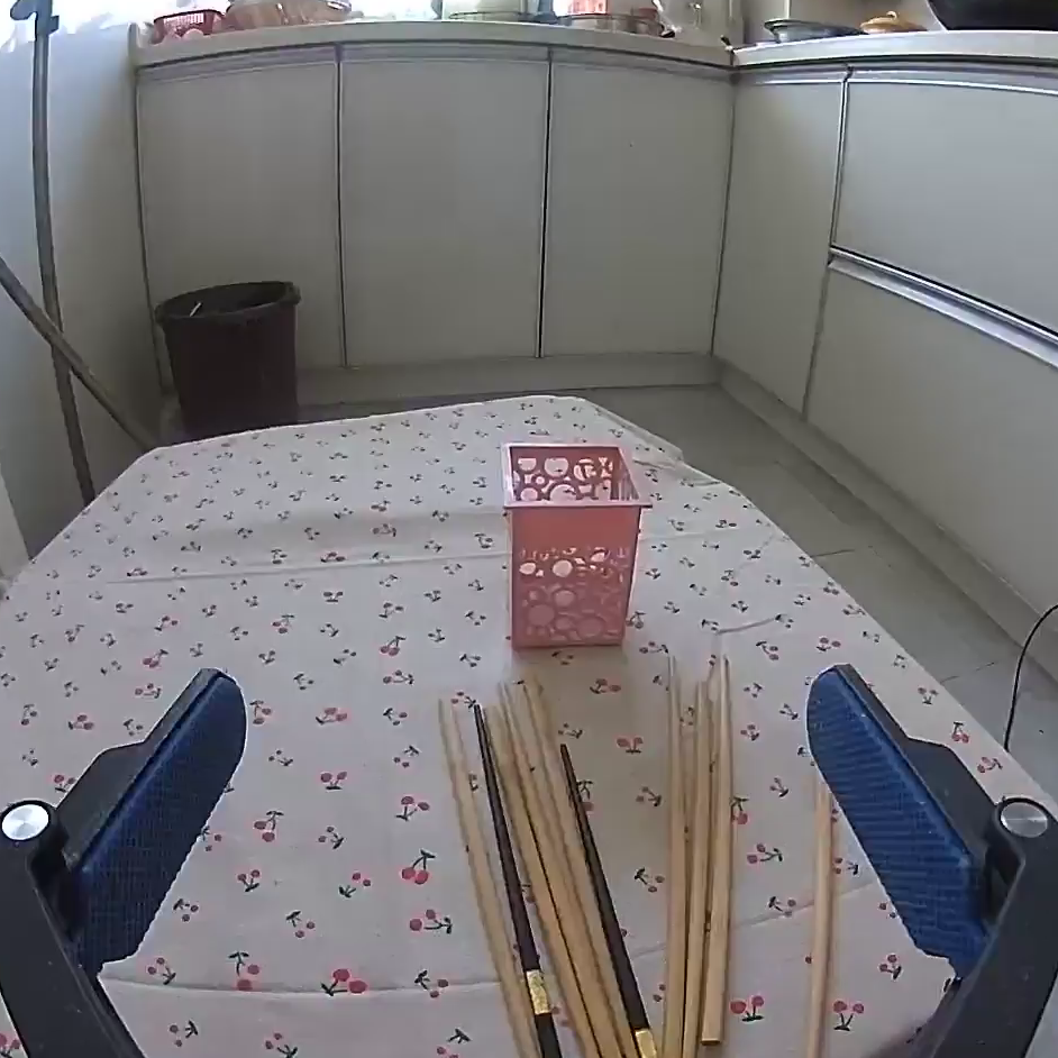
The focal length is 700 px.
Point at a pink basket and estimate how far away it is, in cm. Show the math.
Pixel: (577, 590)
Opposite edges: (573, 444), (581, 644)
Span in the image = √((581 − 573)² + (644 − 444)²) = 200 px
Real span ≈ 12.0 cm
Distance from the camera = focal length × real span ÷ span in the image = 700 × 12.0 ÷ 200 = 42.0 cm
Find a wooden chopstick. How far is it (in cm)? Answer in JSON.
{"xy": [509, 975], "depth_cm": 22.3}
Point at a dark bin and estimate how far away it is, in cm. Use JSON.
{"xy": [228, 336], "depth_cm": 100.2}
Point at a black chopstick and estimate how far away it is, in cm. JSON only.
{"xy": [490, 772], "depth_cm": 31.9}
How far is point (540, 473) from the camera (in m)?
0.42
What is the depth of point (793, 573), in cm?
48.0
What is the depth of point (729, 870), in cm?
26.7
